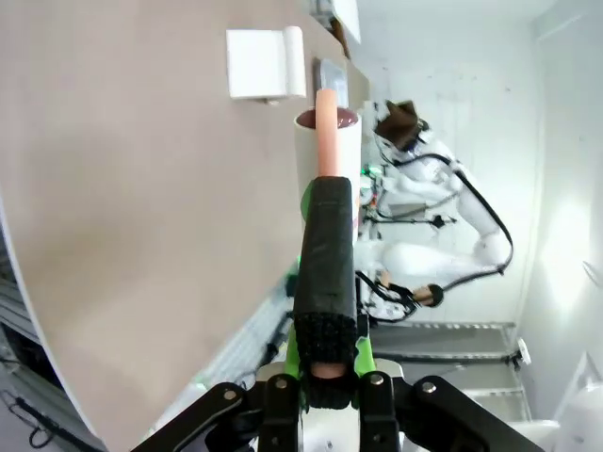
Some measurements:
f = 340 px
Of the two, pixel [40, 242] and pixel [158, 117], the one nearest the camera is pixel [40, 242].
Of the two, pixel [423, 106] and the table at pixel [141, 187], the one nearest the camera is the table at pixel [141, 187].
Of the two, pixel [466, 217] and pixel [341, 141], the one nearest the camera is pixel [341, 141].
